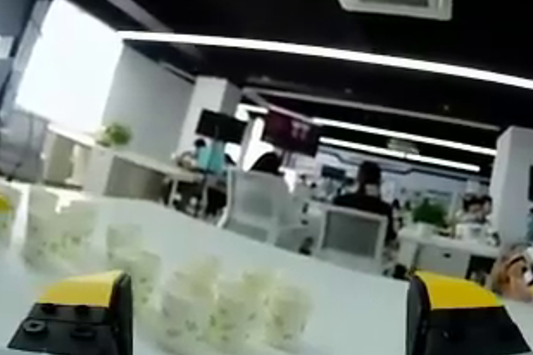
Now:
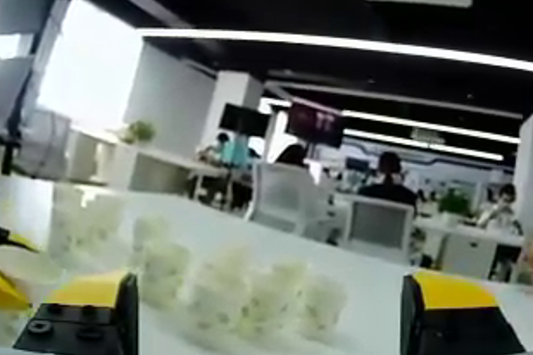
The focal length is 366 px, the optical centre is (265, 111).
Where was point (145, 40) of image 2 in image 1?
[125, 43]
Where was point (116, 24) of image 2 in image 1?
[96, 26]
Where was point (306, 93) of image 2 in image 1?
[283, 101]
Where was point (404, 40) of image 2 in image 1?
[382, 51]
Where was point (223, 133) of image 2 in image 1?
[200, 139]
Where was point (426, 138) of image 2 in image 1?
[402, 148]
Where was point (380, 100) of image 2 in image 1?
[357, 110]
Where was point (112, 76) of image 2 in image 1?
[91, 78]
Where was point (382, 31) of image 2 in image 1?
[360, 42]
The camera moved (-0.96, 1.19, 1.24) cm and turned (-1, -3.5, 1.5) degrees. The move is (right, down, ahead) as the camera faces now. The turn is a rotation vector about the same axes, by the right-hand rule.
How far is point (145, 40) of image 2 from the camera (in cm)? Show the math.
Same point in image 1: (125, 43)
Lens distortion: too large to triangulate
Depth ≈ 618.3 cm
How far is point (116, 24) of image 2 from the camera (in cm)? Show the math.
Same point in image 1: (96, 26)
Lens distortion: too large to triangulate
Depth ≈ 572.2 cm
